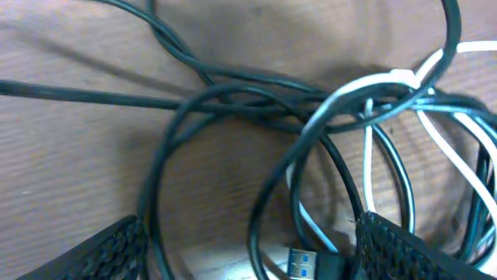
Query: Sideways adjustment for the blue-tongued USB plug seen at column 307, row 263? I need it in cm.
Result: right: 2.7 centimeters
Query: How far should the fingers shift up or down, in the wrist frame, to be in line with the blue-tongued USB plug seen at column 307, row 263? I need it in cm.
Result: down: 3.1 centimeters
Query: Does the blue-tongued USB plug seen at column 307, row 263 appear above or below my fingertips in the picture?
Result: below
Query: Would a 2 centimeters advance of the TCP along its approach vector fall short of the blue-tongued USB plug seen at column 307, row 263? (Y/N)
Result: N
